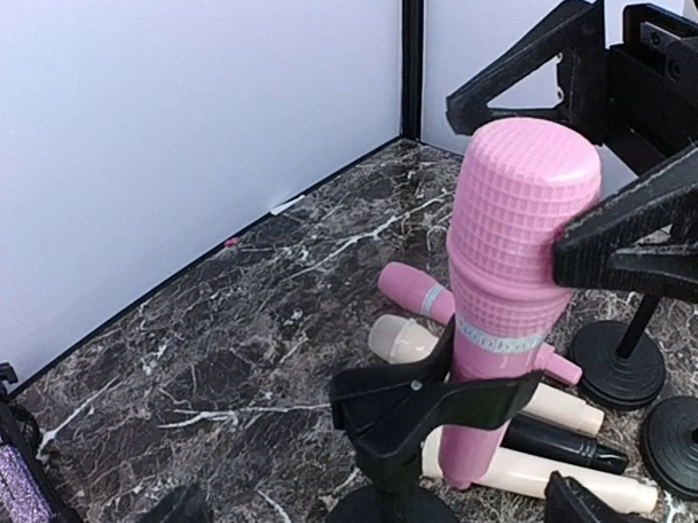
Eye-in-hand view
the spot at pixel column 468, row 100 distance from lens:
6.6 inches
the spot at pixel column 479, row 105 depth estimate:
6.7 inches
closest to lens, the spot at pixel column 634, row 419 or the spot at pixel column 383, row 236:
the spot at pixel column 634, row 419
direct distance the spot at pixel column 631, row 7–the spot at pixel column 479, row 105:
3.3 inches
sensor-to-spot at pixel column 508, row 220 distance:
4.4 inches
real distance the spot at pixel column 522, row 359 to the spot at pixel column 383, row 236:
18.7 inches
